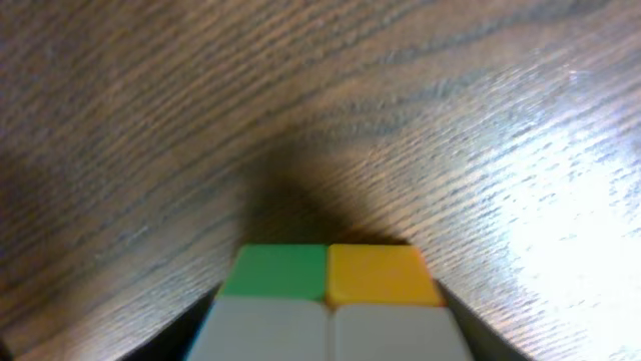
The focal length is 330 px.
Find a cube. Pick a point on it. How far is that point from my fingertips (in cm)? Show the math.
Where the fingertips would meet: at (316, 298), depth ≈ 9.5 cm
Cube: at (377, 274), depth ≈ 8.0 cm
Forward = object depth - fingertip depth = 8.0 - 9.5 = -1.5 cm
Right of the fingertips ≈ 1.5 cm
Down from the fingertips ≈ -1.2 cm
Distance = sqrt(forward^2 + right^2 + down^2) = sqrt((-1.5)^2 + 1.5^2 + (-1.2)^2) = 2.4 cm
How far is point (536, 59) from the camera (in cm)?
7.6
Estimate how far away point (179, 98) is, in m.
0.083
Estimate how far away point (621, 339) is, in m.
0.099
